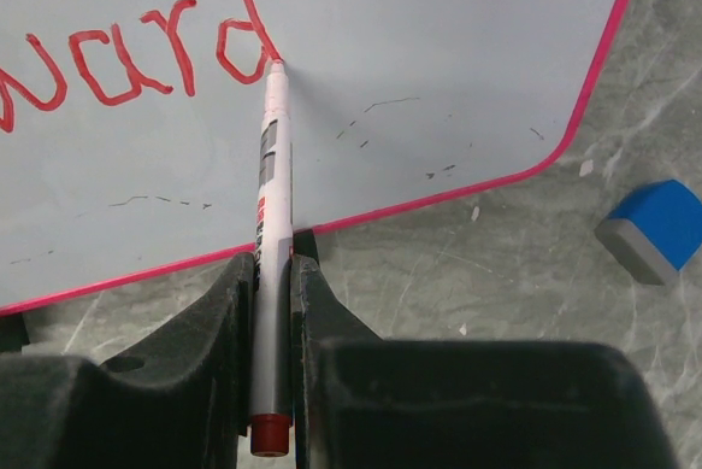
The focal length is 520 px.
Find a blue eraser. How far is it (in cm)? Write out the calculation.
Position in the image: (652, 233)
Edge pixels: (623, 266), (694, 195)
Size in pixels = √((694 − 623)² + (266 − 195)²) = 100 px
Real size ≈ 5.5 cm
Depth = focal length × real size / size in pixels = 520 × 5.5 / 100 = 28.6 cm
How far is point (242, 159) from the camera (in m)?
0.215
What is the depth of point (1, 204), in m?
0.203
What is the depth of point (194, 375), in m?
0.068
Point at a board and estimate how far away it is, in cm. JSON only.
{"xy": [21, 56], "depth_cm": 15.9}
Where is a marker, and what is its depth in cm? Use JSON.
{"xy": [272, 251], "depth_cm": 13.7}
